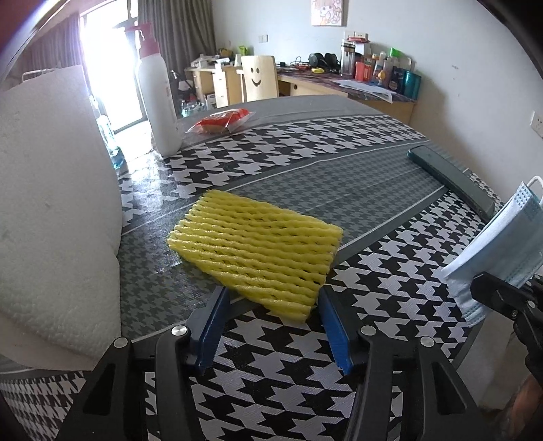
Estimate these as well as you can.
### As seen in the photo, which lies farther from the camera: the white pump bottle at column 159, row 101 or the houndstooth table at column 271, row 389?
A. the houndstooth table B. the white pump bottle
B

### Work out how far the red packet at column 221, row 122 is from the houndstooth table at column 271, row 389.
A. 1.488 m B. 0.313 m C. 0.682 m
B

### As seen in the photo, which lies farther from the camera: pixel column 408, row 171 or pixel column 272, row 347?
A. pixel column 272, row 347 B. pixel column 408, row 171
B

